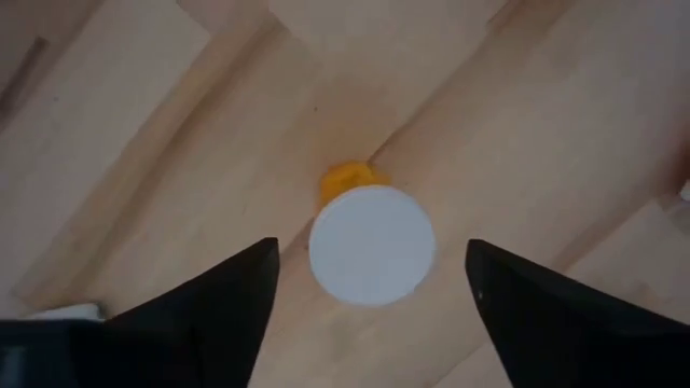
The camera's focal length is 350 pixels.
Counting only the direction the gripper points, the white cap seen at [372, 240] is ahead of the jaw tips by 1.2 cm.
